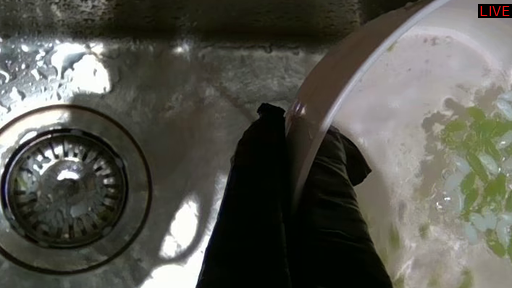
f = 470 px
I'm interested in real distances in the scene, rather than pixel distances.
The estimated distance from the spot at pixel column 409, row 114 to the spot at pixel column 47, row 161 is 25 cm.
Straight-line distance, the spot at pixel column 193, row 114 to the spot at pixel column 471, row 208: 22 cm.
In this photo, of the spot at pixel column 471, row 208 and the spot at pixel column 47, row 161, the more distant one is the spot at pixel column 47, row 161.
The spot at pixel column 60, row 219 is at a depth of 32 cm.
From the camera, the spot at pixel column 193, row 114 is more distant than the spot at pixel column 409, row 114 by 17 cm.
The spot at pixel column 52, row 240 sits 32 cm from the camera.
